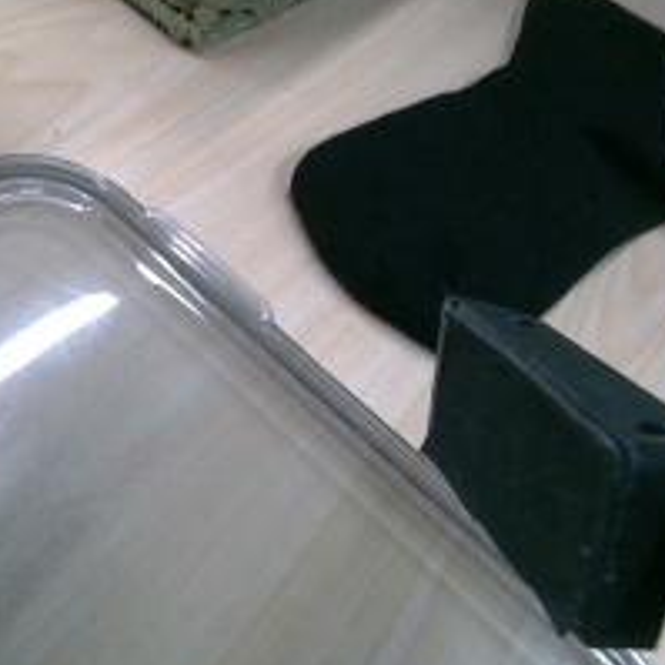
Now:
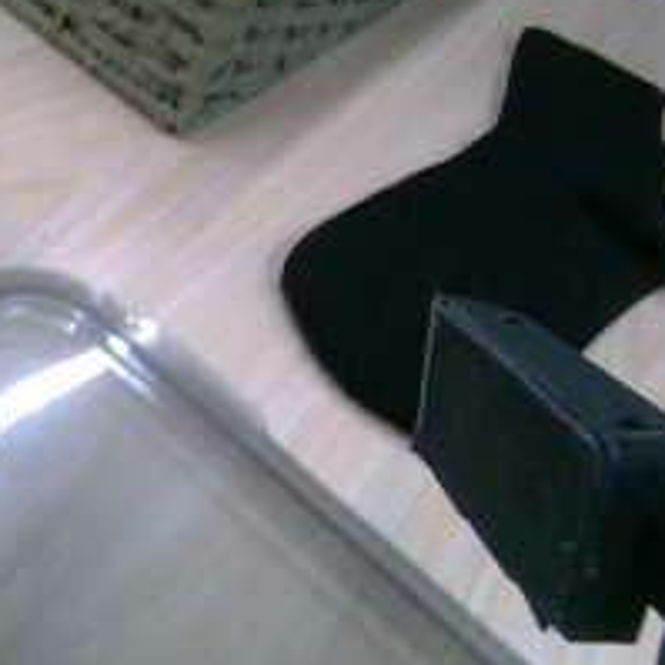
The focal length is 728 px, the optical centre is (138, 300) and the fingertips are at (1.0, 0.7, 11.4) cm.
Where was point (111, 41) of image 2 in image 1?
out of view
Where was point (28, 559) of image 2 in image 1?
[34, 423]
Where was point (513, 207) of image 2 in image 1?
[523, 138]
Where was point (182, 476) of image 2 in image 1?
[188, 358]
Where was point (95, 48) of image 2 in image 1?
out of view
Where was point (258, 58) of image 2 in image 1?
out of view
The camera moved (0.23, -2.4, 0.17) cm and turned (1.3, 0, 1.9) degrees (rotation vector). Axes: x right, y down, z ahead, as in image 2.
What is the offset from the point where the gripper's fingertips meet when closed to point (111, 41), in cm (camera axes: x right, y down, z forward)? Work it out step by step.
Same point in image 1: out of view, so can't triangulate
Depth by eye ≈ 23.7 cm
Right of the camera = (x − centre x) × depth ÷ focal length = (111 − 138) × 23.7 ÷ 728 = -0.9 cm
Down from the camera = (y − centre y) × depth ÷ focal length = (41 − 300) × 23.7 ÷ 728 = -8.4 cm
From the fingertips = (right, down, depth) − fingertips = (-0.9, -8.4, 23.7) − (1.0, 0.7, 11.4) = (-1.9, -9.1, 12.3) cm
Between the fingers? no
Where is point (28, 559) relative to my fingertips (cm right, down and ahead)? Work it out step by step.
Same point in image 1: (34, 423)
Lens distortion: small
Corrected for the turn = (34, 423) rotated by (-1.3, 0, -1.9) degrees = (38, 443)
Parallax in y = 443 − 559 = -116 px
Pixels from centre = 443 − 300 = 143 px
Depth = (focal length × move down − pixels from centre × move ahead) ÷ parallax = (728 × (-2.4) − 143 × 0.17) ÷ (-116) = (-1747.2 − 24.31) ÷ (-116) = -1771.51 ÷ (-116) = 15.3 cm
Right of the camera = (x − centre x) × depth ÷ focal length = (28 − 138) × 15.3 ÷ 728 = -2.3 cm
Down from the camera = (y − centre y) × depth ÷ focal length = (559 − 300) × 15.3 ÷ 728 = 5.4 cm
From the fingertips = (right, down, depth) − fingertips = (-2.3, 5.4, 15.3) − (1.0, 0.7, 11.4) = (-3.3, 4.7, 3.9) cm
Between the fingers? no
